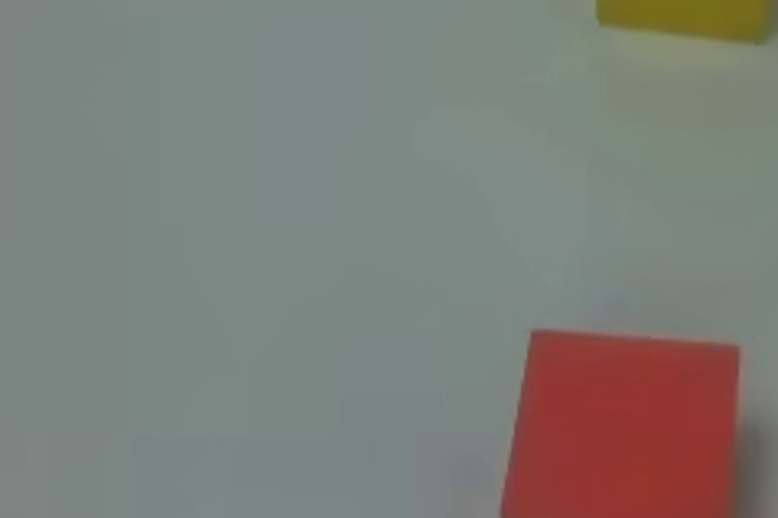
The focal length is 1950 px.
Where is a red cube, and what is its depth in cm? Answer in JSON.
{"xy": [623, 451], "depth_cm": 35.9}
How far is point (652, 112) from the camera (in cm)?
45.4
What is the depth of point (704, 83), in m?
0.46
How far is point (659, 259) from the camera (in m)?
0.43
